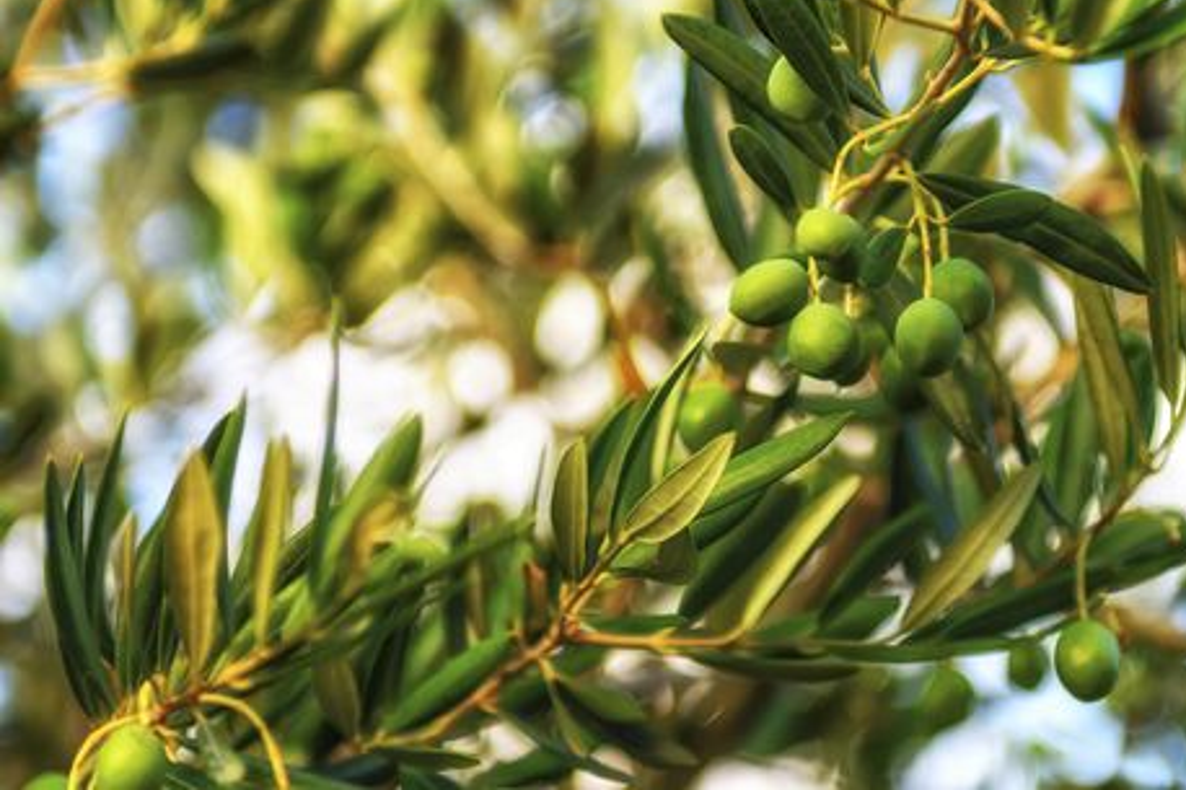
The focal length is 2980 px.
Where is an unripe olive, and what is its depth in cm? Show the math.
Location: (1086, 659)
Opposite edges: (1081, 620), (1094, 700)
Apparent span = sqrt((1094 - 1081)^2 + (700 - 620)^2) = 81 px
True span: about 1.7 cm
Distance from the camera = focal length * true span / apparent span = 2980 * 1.7 / 81 = 62.5 cm
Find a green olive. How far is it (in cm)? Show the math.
Location: (770, 291)
Opposite edges: (731, 309), (806, 275)
Apparent span = sqrt((806 - 731)^2 + (309 - 275)^2) = 82 px
True span: about 1.7 cm
Distance from the camera = focal length * true span / apparent span = 2980 * 1.7 / 82 = 61.8 cm
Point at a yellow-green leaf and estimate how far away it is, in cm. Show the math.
Location: (195, 560)
Opposite edges: (192, 457), (195, 674)
Apparent span = sqrt((195 - 192)^2 + (674 - 457)^2) = 217 px
True span: about 4.2 cm
Distance from the camera = focal length * true span / apparent span = 2980 * 4.2 / 217 = 57.7 cm
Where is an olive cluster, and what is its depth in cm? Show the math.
Location: (845, 332)
Opposite edges: (736, 278), (980, 325)
Apparent span = sqrt((980 - 736)^2 + (325 - 278)^2) = 248 px
True span: about 5.0 cm
Distance from the camera = focal length * true span / apparent span = 2980 * 5.0 / 248 = 60.1 cm
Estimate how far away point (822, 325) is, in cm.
59.5
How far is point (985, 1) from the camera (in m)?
0.574
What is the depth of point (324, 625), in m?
0.593
